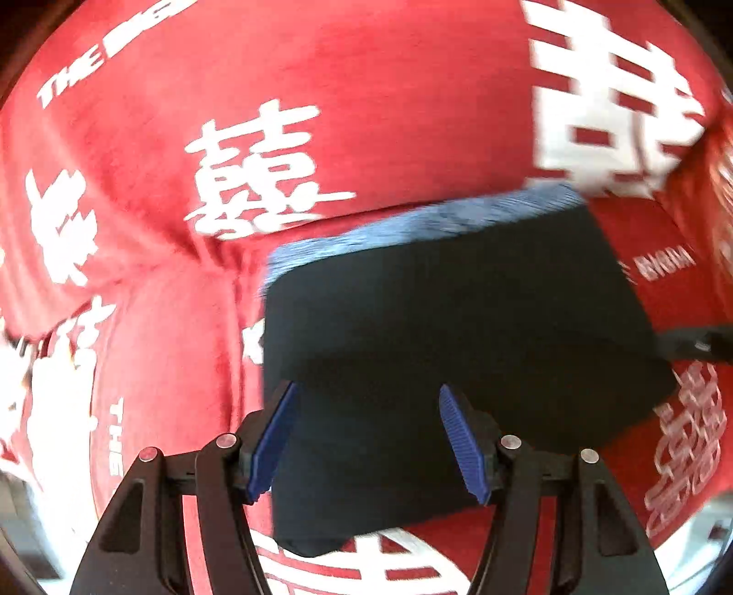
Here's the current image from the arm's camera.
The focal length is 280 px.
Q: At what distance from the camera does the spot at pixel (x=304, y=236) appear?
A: 0.313 m.
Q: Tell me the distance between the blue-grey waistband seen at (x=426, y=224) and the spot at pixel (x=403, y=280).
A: 0.050 m.
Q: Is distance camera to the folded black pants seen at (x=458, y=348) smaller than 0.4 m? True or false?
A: True.
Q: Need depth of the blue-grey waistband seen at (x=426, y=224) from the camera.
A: 0.201 m.
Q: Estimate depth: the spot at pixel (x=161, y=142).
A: 0.196 m.
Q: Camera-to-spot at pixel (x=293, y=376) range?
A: 0.173 m.
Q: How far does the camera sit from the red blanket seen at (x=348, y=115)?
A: 0.196 m.
